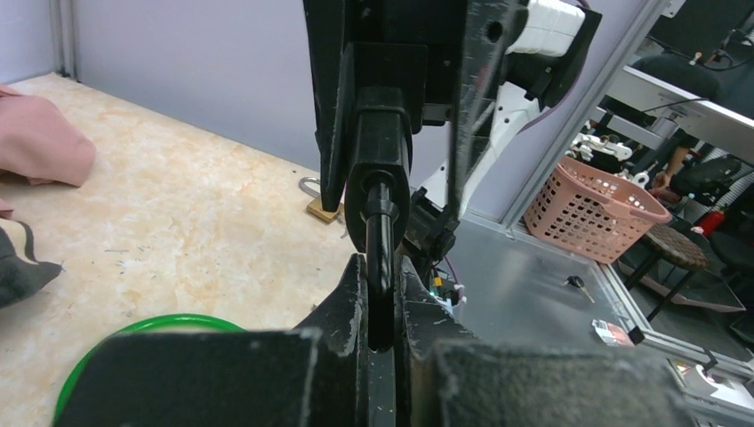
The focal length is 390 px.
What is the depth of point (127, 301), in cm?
43.0
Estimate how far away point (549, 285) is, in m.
0.779
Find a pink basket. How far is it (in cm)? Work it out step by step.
Pixel: (592, 211)
Edge pixels: (538, 192), (644, 233)
Apparent size = sqrt((644 - 538)**2 + (233 - 192)**2) = 114 px
Physical size ~ 24.9 cm
Depth = focal length * physical size / apparent size = 390 * 24.9 / 114 = 85.2 cm
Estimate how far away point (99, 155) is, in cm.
60.6
